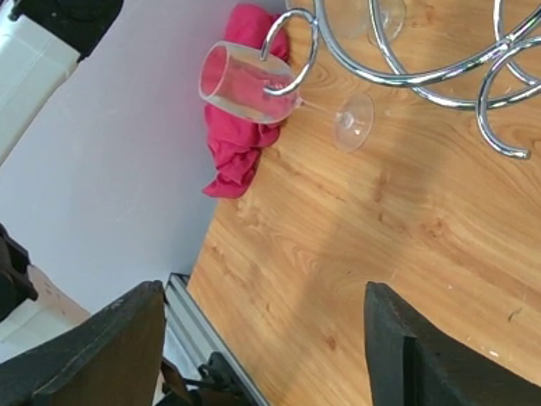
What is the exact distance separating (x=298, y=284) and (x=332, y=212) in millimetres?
95

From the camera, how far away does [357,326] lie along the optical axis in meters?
0.597

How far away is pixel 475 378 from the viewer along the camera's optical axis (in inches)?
3.27

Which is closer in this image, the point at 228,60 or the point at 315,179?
the point at 228,60

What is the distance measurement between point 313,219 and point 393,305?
0.577 metres

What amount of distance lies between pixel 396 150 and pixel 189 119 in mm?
391

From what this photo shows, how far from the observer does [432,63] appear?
58.8 centimetres

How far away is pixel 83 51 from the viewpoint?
435 millimetres

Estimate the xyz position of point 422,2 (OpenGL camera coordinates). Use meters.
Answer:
(0.157, 0.206, -0.617)

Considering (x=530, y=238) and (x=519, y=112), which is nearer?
(x=530, y=238)

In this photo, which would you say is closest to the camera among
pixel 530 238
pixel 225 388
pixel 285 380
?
pixel 530 238

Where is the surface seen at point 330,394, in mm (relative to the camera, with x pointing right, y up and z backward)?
(62, -194, -607)

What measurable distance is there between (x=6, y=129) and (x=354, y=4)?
1.411 feet

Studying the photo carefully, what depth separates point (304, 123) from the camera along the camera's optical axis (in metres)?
0.752

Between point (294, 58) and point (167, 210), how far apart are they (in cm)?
31.0

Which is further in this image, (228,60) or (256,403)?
(256,403)

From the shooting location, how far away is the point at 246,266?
2.612 ft

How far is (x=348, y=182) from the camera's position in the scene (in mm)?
656

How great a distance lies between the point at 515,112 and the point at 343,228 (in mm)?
222

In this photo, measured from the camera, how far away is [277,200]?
76.8 centimetres

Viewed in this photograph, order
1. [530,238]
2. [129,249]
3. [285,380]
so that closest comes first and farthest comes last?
[530,238] < [285,380] < [129,249]

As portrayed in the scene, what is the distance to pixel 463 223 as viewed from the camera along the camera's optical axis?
0.513 m

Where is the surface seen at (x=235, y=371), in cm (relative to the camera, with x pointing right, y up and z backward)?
(-4.3, -21.3, -75.7)
